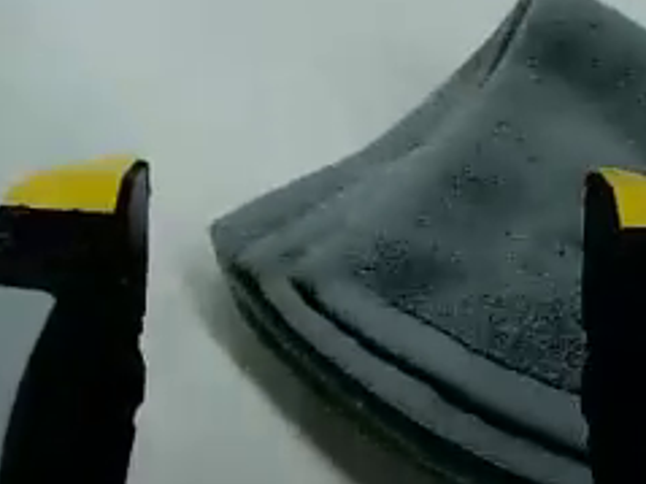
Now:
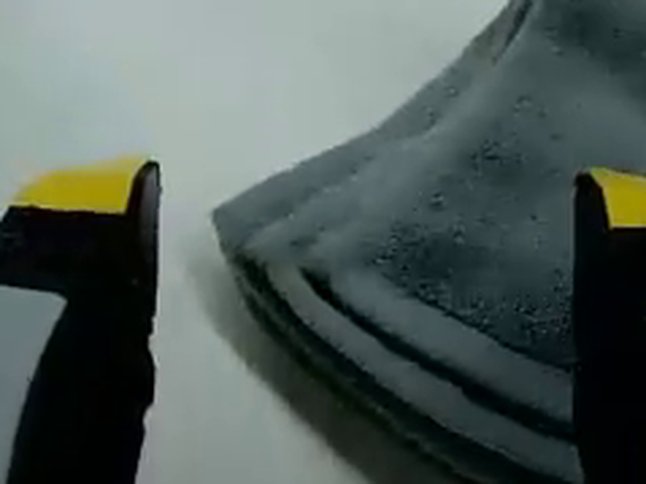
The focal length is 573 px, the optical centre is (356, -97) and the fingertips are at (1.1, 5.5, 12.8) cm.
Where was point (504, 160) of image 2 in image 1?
[482, 181]
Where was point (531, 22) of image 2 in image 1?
[513, 51]
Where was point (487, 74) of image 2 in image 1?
[471, 99]
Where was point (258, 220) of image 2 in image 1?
[252, 233]
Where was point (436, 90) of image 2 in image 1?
[423, 114]
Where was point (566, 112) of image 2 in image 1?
[543, 137]
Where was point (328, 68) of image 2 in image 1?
[321, 91]
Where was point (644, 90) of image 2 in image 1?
[620, 117]
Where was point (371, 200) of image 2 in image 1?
[357, 216]
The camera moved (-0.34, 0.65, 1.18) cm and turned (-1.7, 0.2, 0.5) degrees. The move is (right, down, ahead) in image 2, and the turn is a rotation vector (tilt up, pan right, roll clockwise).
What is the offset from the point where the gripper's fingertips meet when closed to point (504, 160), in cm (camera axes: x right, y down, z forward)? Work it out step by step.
In image 1: (482, 181)
Lens distortion: large, but it mostly cancels out here
Without the rotation = (482, 181) rotated by (1.7, -0.2, -0.5) degrees = (481, 159)
Shift in x = 481 - 504 = -23 px
Pixels from centre = 481 - 356 = 125 px
Depth = (focal length * move right - pixels from centre * move ahead) / shift = (573 * (-0.34) - 125 * 1.18) / (-23) = (-194.82 - 147.5) / (-23) = -342.32 / (-23) = 14.9 cm
Right of the camera ≈ 4.2 cm
Down from the camera ≈ 7.4 cm
From the fingertips = (right, down, depth) - fingertips = (4.2, 7.4, 14.9) - (1.1, 5.5, 12.8) = (3.1, 1.9, 2.1) cm
Between the fingers? no
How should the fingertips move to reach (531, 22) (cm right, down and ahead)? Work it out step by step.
In image 1: (513, 51)
Lens distortion: small
Without the rotation = (513, 51) rotated by (1.7, -0.2, -0.5) degrees = (511, 32)
Shift in x = 511 - 531 = -20 px
Pixels from centre = 511 - 356 = 155 px
Depth = (focal length * move right - pixels from centre * move ahead) / shift = (573 * (-0.34) - 155 * 1.18) / (-20) = (-194.82 - 182.9) / (-20) = -377.72 / (-20) = 18.9 cm
Right of the camera ≈ 6.0 cm
Down from the camera ≈ 4.1 cm
From the fingertips = (right, down, depth) - fingertips = (6.0, 4.1, 18.9) - (1.1, 5.5, 12.8) = (4.9, -1.4, 6.1) cm
Between the fingers? no
